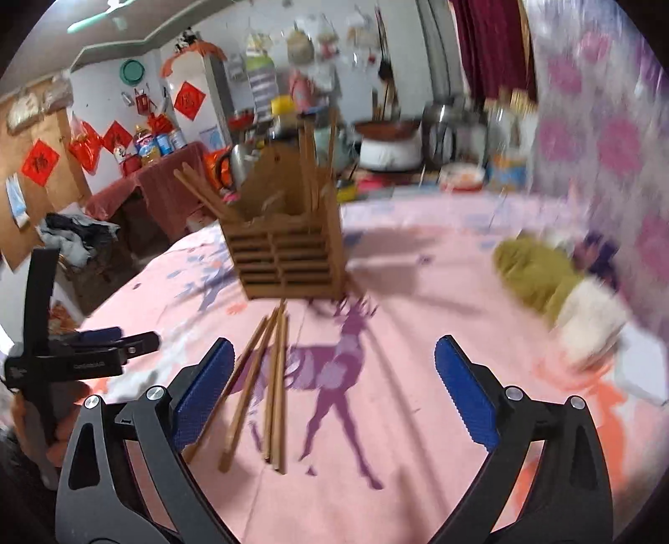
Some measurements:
Query: What depth does the camera see the spot at pixel <163, 247> at in cm?
Result: 197.5 cm
Query: the camera and the spot at pixel <280, 112> less than 10 cm apart? Return a boolean.
Result: false
Query: From where this photo was taken, how far away is the spot at pixel <256, 83> in cm?
Result: 168.5 cm
Query: between the spot at pixel <502, 174> and the spot at pixel <457, 223> which is further from camera
Result: the spot at pixel <502, 174>
Query: Camera distance of the spot at pixel <161, 330> in cm?
Result: 31.6 cm
Query: Let me know the depth of the spot at pixel <345, 265>. In cm, please.
Result: 36.5 cm
